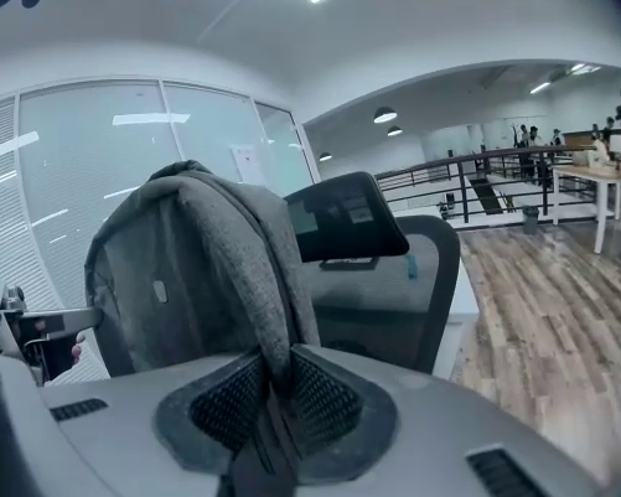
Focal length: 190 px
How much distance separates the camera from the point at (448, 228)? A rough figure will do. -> 0.3 m.
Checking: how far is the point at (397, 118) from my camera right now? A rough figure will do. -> 3.2 m.
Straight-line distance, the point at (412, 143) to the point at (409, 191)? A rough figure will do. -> 1.1 m.
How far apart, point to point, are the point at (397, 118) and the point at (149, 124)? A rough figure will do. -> 4.0 m.
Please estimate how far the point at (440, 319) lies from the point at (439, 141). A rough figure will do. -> 4.2 m.
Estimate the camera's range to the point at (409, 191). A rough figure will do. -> 3.1 m.
